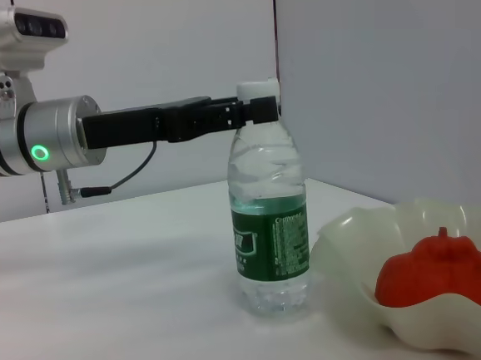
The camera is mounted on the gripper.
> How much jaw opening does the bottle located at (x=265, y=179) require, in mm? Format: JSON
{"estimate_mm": 55}
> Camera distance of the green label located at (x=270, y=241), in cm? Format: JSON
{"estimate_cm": 37.3}
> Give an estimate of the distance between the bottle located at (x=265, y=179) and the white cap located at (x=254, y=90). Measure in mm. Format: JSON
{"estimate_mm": 65}
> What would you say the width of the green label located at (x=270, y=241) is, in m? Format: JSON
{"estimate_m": 0.055}
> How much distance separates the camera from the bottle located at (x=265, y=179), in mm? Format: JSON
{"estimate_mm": 368}
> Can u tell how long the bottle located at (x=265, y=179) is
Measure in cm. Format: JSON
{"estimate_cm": 14.5}
